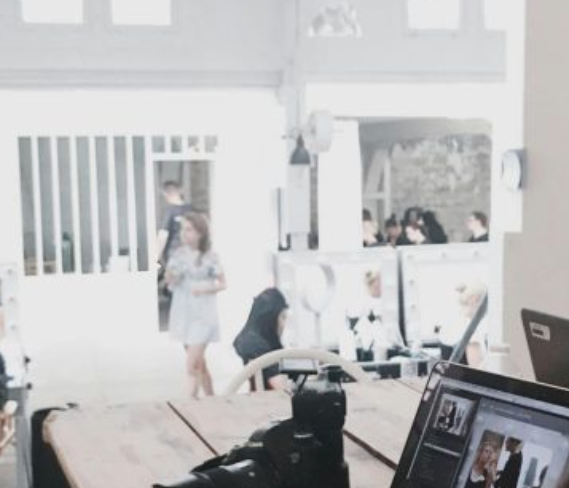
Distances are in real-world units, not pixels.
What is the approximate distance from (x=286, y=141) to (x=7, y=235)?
3.18 metres

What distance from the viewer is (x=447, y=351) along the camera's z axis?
8.29m

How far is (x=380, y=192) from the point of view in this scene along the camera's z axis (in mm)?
13180

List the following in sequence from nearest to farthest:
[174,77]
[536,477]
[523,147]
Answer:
[536,477], [523,147], [174,77]

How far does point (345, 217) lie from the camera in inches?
510

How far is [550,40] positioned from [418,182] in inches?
346

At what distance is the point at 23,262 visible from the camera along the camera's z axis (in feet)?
41.6

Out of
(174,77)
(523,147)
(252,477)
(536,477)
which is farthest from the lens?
(174,77)

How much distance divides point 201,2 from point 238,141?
152 cm

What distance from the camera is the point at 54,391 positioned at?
10.5 metres

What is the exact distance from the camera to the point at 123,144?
1234 centimetres

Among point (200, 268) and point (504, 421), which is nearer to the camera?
point (504, 421)

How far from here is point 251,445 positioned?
172 cm

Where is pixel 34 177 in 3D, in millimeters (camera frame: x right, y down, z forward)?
(-2678, -701, 12519)

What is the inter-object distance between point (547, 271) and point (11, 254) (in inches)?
349

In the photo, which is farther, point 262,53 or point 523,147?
point 262,53

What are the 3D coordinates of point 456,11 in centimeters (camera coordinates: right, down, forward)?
(189, -254, 1253)

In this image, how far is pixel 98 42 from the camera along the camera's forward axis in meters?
11.7

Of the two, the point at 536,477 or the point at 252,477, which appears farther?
the point at 252,477

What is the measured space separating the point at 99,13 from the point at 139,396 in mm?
3945

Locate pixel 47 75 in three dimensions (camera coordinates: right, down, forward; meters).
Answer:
(-2.34, -1.66, 11.61)

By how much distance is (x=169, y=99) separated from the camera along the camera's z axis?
40.5 feet

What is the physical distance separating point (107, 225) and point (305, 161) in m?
2.25
